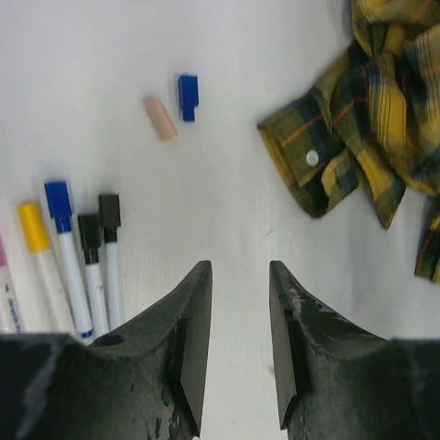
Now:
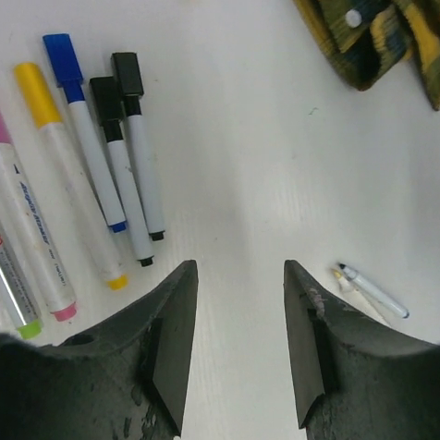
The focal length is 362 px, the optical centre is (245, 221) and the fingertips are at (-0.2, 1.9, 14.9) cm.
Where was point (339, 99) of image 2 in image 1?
[296, 222]
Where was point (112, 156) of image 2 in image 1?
[88, 277]
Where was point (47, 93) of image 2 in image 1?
[41, 227]
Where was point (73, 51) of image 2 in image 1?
[67, 193]
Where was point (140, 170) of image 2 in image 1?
[110, 288]
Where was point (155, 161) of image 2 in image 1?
[123, 280]
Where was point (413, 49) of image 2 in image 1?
[365, 183]
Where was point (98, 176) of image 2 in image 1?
[74, 293]
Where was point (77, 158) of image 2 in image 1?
[58, 278]
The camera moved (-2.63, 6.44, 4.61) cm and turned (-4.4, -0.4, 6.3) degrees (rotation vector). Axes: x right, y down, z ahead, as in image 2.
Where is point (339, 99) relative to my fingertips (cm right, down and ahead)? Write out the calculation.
In image 1: (296, 222)
Lens distortion: small
Without the rotation = (296, 222) rotated by (4.4, 0.4, -6.3) degrees = (297, 188)
Disparity in y = 188 - 99 = 89 px
Pixels from centre = 188 - 221 = -33 px
Depth = (focal length * move down - pixels from centre * move ahead) / disparity = (362 * 6.44 - (-33) * 4.61) / 89 = (2331.28 - (-152.13)) / 89 = 2483.41 / 89 = 27.9 cm
Right of the camera = (x - centre x) * depth / focal length = (339 - 245) * 27.9 / 362 = 7.2 cm
Down from the camera = (y - centre y) * depth / focal length = (99 - 221) * 27.9 / 362 = -9.4 cm
Offset = (right, down, depth) - fingertips = (7.2, -9.4, 27.9) - (-0.2, 1.9, 14.9) = (7.4, -11.3, 13.0) cm
Between the fingers? no
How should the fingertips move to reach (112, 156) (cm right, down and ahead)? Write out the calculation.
In image 1: (88, 277)
Lens distortion: small
Without the rotation = (88, 277) rotated by (4.4, 0.4, -6.3) degrees = (98, 265)
Disparity in y = 265 - 156 = 109 px
Pixels from centre = 265 - 221 = 44 px
Depth = (focal length * move down - pixels from centre * move ahead) / disparity = (362 * 6.44 - 44 * 4.61) / 109 = (2331.28 - 202.84) / 109 = 2128.44 / 109 = 19.5 cm
Right of the camera = (x - centre x) * depth / focal length = (112 - 245) * 19.5 / 362 = -7.2 cm
Down from the camera = (y - centre y) * depth / focal length = (156 - 221) * 19.5 / 362 = -3.5 cm
Offset = (right, down, depth) - fingertips = (-7.2, -3.5, 19.5) - (-0.2, 1.9, 14.9) = (-7.0, -5.4, 4.6) cm
Between the fingers? no
